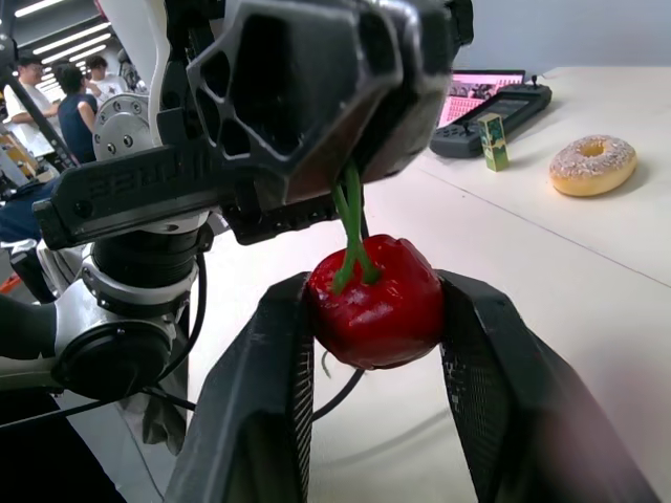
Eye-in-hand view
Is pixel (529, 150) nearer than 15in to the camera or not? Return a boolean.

false

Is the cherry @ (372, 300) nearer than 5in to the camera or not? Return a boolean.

true

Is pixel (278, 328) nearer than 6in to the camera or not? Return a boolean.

true

